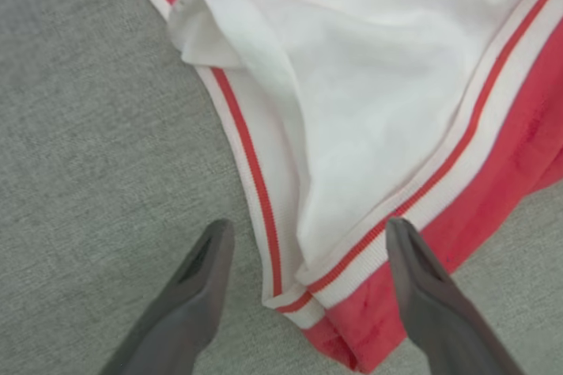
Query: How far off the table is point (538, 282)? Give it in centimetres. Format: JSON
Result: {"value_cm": 0.0}
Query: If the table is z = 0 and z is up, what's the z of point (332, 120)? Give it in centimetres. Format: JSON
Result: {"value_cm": 1.6}
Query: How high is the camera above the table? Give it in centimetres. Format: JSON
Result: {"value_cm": 14.2}
